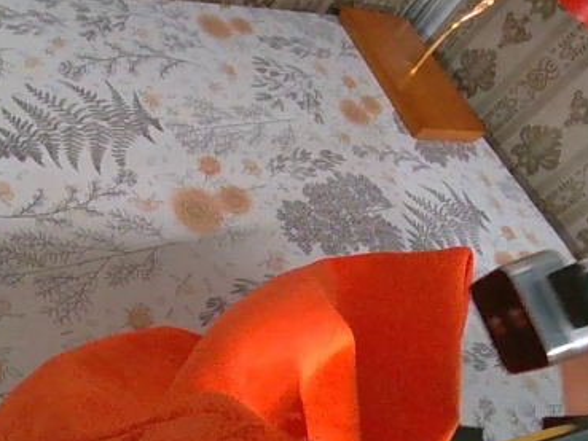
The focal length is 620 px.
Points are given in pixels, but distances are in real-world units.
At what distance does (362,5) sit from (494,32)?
7.12 inches

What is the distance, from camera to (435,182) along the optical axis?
2.353ft

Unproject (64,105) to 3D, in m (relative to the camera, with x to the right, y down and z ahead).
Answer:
(-0.188, -0.094, 0.495)

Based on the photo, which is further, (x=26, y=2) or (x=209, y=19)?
(x=209, y=19)

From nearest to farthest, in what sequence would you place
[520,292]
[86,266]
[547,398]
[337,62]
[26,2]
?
1. [520,292]
2. [86,266]
3. [26,2]
4. [547,398]
5. [337,62]

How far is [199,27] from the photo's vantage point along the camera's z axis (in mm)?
663

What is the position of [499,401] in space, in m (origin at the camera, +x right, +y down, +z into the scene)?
(0.177, 0.158, 0.555)

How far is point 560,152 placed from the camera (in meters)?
0.837

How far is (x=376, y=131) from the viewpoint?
2.359ft

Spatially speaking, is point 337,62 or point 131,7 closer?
point 131,7

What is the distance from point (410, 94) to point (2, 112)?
0.494 meters

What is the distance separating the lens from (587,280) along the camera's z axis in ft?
0.783

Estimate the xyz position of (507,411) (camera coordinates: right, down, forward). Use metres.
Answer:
(0.183, 0.166, 0.552)

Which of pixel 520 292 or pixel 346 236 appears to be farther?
pixel 346 236

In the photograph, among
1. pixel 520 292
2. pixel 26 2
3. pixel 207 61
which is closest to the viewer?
pixel 520 292

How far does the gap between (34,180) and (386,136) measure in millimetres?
416

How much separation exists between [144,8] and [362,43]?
0.300m

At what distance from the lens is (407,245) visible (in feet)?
2.036

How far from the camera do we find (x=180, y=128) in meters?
0.551

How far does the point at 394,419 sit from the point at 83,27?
1.512 ft

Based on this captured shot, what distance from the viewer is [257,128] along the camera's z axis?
1.997 ft

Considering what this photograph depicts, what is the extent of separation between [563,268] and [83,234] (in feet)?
1.025

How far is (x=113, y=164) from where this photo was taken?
485 mm
